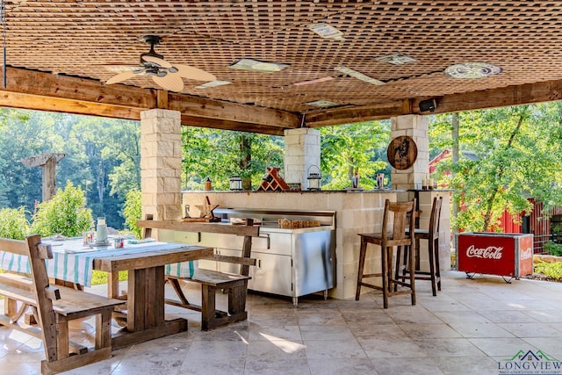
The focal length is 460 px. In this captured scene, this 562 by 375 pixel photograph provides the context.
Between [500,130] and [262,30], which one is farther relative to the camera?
[500,130]

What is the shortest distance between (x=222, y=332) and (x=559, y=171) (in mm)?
8237

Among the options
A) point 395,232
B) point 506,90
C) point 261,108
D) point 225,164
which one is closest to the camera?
point 395,232

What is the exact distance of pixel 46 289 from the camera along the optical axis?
3084 millimetres

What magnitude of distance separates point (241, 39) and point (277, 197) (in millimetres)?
2298

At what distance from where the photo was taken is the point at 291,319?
14.5 ft

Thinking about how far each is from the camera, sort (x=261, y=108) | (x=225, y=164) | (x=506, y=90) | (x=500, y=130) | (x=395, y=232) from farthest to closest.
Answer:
(x=225, y=164) → (x=500, y=130) → (x=261, y=108) → (x=506, y=90) → (x=395, y=232)

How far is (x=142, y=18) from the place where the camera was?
3568 mm

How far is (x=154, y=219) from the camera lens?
5984 millimetres

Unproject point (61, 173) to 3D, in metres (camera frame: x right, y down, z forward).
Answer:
(-10.53, -0.67, 22.17)

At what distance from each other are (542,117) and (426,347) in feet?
26.1

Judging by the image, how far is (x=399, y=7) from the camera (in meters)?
3.34

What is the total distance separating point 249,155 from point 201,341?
27.4 ft

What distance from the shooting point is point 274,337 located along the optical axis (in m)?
3.85

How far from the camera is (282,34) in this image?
3.95 meters

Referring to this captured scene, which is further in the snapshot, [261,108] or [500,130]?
[500,130]

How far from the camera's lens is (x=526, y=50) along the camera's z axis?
4.45 m

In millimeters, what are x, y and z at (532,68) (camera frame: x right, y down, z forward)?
(2812, -1325, 5176)

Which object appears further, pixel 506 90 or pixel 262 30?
pixel 506 90

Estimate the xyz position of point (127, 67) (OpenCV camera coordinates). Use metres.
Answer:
(-1.65, -1.30, 4.99)

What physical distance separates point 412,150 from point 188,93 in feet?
11.1

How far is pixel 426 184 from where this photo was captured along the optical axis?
23.0ft

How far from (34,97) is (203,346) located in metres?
4.29
